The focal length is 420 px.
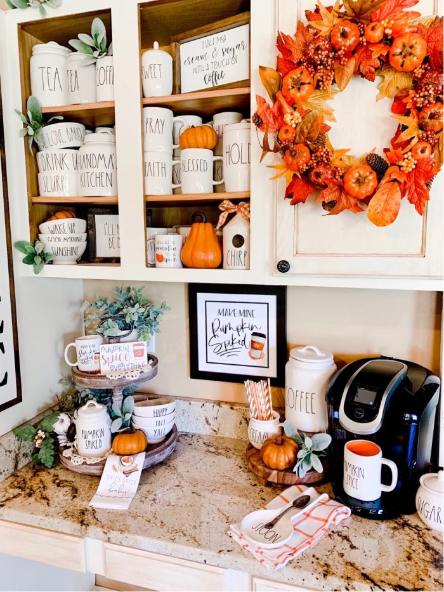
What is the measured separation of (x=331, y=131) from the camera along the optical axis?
1.02 metres

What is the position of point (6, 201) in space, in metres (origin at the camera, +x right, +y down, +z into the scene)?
(-0.66, -0.29, 1.28)

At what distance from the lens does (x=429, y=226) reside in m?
0.98

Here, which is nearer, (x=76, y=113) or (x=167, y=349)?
(x=76, y=113)

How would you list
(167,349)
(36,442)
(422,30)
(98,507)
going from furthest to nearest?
(167,349), (36,442), (98,507), (422,30)

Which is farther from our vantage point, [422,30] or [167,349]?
[167,349]

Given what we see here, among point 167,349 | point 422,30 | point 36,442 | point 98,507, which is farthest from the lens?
point 167,349

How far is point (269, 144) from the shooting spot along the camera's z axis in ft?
3.57

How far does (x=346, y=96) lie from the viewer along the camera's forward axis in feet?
3.30

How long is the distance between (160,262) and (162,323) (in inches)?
15.6

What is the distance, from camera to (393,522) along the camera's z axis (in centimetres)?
106

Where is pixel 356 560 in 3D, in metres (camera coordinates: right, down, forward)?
(0.30, 0.59, 0.94)

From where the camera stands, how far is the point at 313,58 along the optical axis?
3.20ft

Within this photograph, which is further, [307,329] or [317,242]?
[307,329]

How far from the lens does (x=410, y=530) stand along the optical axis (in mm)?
1029

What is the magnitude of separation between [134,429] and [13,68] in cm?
118

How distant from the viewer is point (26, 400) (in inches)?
54.6

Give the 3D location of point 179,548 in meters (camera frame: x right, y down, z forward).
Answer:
(-0.10, 0.60, 1.00)

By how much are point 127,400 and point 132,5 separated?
116 centimetres

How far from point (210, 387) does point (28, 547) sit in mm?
717

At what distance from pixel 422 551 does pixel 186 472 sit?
0.67 meters

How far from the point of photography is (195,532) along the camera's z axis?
1.04m

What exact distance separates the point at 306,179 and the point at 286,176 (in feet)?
0.18
